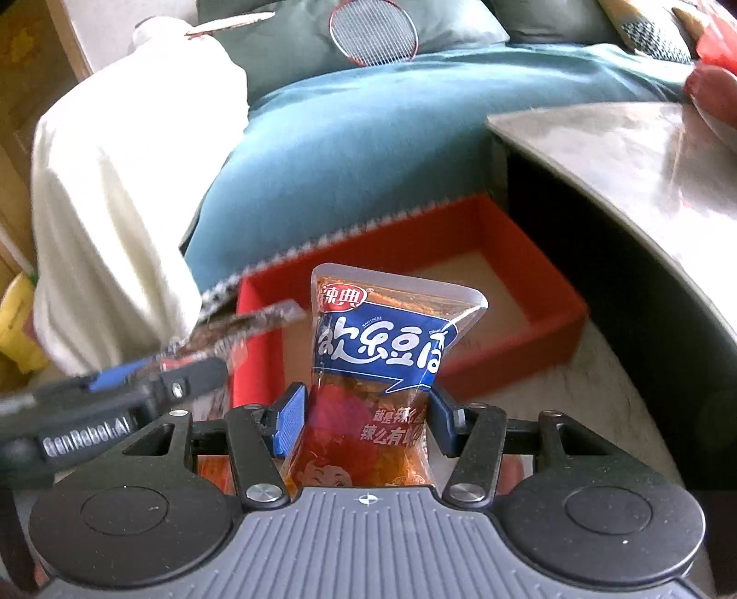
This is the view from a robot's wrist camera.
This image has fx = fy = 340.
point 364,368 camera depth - 13.0 centimetres
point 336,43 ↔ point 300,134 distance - 47.2 centimetres
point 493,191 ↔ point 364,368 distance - 31.7 centimetres
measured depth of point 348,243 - 35.1 centimetres
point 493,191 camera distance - 36.3 centimetres
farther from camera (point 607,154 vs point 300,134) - Point 300,134
